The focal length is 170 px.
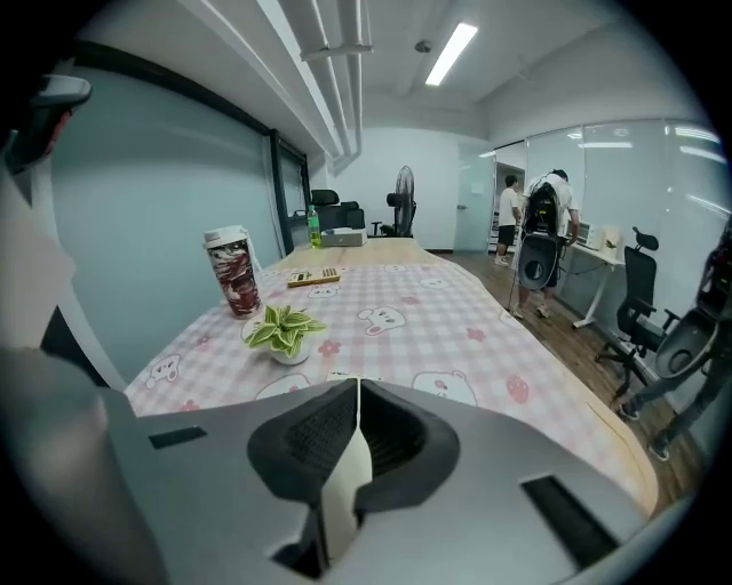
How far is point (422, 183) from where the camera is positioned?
108.04 inches

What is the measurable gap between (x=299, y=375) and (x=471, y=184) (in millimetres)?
3971

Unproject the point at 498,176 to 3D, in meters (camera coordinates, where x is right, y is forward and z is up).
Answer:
(2.664, 2.544, 2.346)

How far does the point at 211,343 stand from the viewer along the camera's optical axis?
25.4cm

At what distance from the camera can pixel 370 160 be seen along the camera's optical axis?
256.7 centimetres

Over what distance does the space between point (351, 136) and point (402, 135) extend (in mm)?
886

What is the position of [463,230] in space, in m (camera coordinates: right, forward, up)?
(2.018, 3.127, 1.295)

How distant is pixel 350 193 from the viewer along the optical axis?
9.274 ft

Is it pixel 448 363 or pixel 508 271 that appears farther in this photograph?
pixel 508 271

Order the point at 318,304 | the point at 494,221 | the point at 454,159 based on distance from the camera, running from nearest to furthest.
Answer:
the point at 318,304, the point at 454,159, the point at 494,221

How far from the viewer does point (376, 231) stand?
2738 millimetres

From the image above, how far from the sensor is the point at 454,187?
2.759 meters

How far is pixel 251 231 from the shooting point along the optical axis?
3.541 feet

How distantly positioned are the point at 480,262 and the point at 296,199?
3.319m

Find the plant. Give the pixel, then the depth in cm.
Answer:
(286, 331), 18.7 cm

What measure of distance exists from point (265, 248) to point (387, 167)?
2.578 m

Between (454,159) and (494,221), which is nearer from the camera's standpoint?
(454,159)

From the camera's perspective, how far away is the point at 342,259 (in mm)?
681
